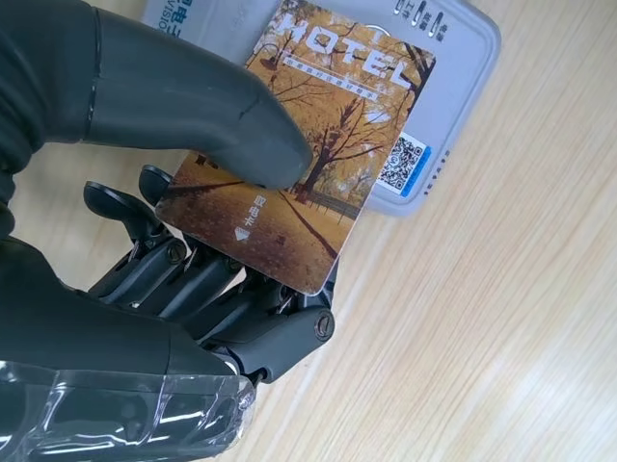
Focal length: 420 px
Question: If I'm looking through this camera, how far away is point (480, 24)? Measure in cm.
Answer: About 13.7 centimeters from the camera.

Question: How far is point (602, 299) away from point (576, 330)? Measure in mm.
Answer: That's roughly 22 millimeters.

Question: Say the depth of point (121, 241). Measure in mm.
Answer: Close to 184 millimeters.

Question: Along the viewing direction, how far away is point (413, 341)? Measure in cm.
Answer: The camera is 21.6 centimeters from point (413, 341).

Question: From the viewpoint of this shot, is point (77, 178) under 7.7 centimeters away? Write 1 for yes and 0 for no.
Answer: 0

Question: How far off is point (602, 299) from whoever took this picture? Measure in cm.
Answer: 23.5 centimeters.

